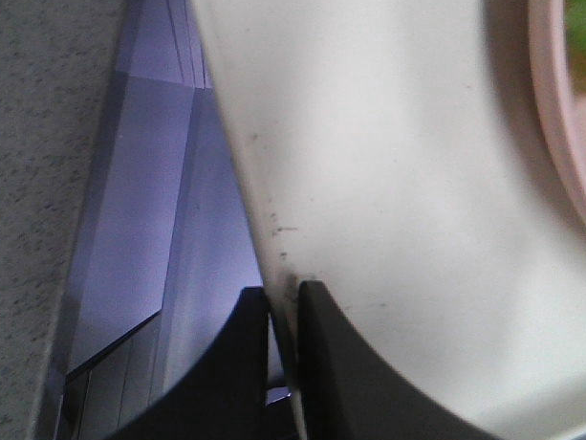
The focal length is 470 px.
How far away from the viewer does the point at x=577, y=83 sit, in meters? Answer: 0.14 meters
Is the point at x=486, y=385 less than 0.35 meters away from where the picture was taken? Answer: Yes
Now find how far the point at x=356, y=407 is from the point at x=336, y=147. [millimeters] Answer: 78 millimeters
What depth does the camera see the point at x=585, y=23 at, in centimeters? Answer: 13 centimeters
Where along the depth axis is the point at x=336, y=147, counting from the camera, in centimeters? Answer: 13 centimeters
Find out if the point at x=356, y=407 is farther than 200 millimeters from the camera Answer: No
